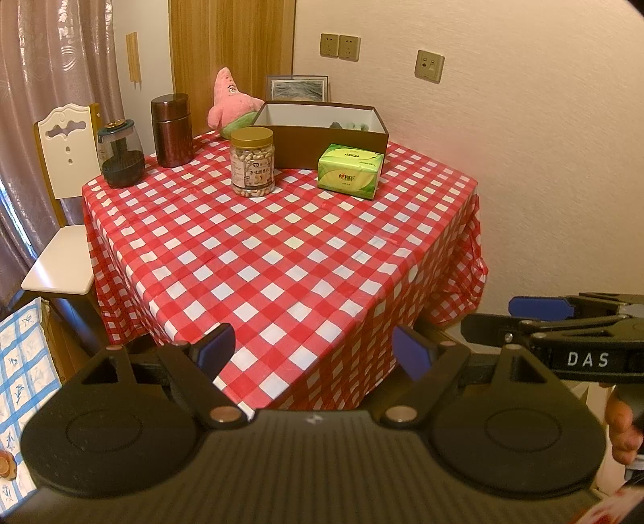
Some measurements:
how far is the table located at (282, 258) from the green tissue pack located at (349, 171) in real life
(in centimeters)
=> About 25.4 cm, straight-line.
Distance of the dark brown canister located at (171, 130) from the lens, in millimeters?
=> Maybe 685 mm.
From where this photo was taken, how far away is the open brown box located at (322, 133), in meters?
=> Approximately 0.680 m.
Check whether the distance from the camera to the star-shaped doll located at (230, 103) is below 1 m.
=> yes
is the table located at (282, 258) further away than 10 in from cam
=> yes
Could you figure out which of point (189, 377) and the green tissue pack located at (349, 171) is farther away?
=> It would be the green tissue pack located at (349, 171).
